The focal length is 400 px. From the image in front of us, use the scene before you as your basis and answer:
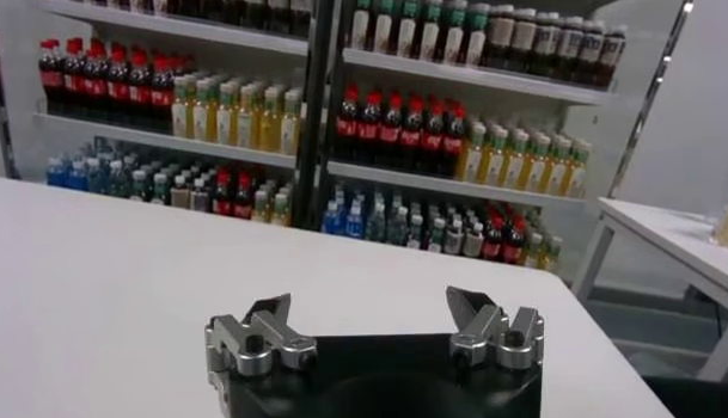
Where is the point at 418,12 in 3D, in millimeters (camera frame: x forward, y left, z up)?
(1223, -169, 604)

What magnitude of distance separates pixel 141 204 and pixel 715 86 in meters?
2.364

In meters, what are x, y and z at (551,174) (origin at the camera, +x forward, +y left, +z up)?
(1.325, -0.627, 0.113)

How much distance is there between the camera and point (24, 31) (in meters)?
1.266

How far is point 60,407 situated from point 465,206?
4.666 feet

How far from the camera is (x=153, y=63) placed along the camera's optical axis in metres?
1.271

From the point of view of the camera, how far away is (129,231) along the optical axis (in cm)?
54.0

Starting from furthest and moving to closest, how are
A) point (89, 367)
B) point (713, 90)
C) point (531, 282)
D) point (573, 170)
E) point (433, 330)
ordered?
point (713, 90)
point (573, 170)
point (531, 282)
point (433, 330)
point (89, 367)

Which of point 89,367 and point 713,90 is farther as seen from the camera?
point 713,90

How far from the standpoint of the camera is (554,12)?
1.445m

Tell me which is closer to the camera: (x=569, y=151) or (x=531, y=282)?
(x=531, y=282)

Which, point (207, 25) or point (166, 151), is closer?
point (207, 25)

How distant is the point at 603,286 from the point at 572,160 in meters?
1.342

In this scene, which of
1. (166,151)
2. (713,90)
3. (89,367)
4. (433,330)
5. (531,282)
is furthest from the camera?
(713,90)

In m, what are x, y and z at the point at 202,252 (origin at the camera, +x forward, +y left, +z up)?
(0.519, 0.213, -0.058)

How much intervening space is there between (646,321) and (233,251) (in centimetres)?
249.2

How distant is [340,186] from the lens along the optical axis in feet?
5.100

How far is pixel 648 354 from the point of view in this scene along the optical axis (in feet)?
6.354

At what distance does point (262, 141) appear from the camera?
132.4 centimetres

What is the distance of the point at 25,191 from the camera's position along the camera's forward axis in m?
0.595

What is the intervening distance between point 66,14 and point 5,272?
3.765 feet

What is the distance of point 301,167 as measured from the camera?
1226 millimetres

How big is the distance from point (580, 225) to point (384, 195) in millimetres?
764
